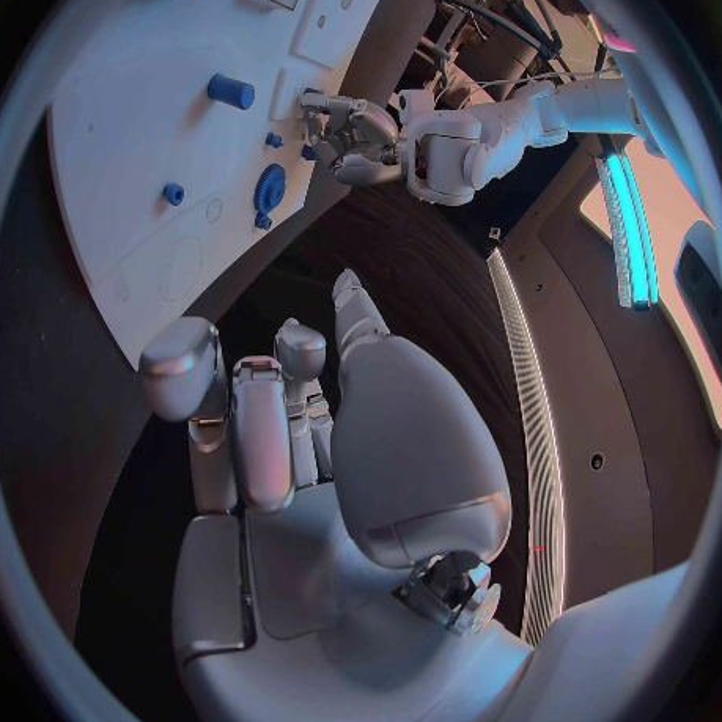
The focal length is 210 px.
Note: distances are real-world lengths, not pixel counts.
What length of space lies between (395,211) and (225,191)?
1.694m

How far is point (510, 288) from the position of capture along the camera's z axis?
81.56 inches

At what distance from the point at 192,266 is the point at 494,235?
11.187 ft

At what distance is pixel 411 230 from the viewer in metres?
1.539

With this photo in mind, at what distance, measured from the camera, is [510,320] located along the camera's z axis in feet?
6.067

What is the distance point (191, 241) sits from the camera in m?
0.161

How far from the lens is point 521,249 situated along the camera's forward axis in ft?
6.947

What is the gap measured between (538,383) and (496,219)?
210.6 centimetres

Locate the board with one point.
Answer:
(139, 139)

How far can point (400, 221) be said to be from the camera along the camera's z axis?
1.514 meters

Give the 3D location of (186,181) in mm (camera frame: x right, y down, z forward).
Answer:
(-146, -121, 116)

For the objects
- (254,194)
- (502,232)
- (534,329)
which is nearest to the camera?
(254,194)

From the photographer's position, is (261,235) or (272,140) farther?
(261,235)

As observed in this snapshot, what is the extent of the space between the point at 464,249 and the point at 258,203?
8.642 feet

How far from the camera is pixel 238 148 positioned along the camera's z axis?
15.2 centimetres

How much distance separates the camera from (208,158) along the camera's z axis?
124 mm

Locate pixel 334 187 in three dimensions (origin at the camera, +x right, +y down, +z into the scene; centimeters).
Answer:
(-7.2, -38.9, 51.8)
